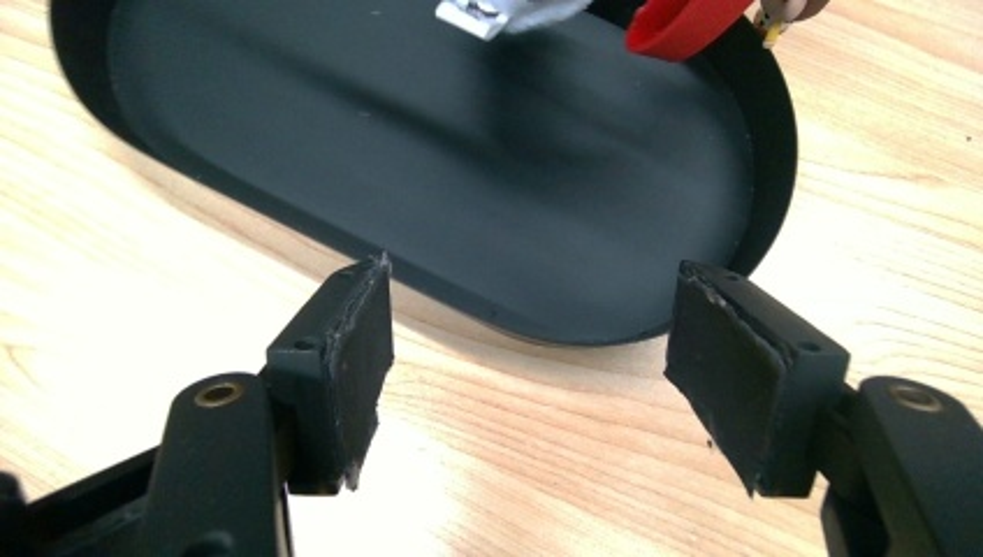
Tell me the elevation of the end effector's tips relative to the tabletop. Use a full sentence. To bring its tips level with the tabletop, the hand must descend 89 mm.
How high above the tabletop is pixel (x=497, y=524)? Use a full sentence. Relative to the tabletop, the height of pixel (x=497, y=524) is 0 mm.
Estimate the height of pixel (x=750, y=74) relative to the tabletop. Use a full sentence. Pixel (x=750, y=74) is 17 mm above the tabletop.
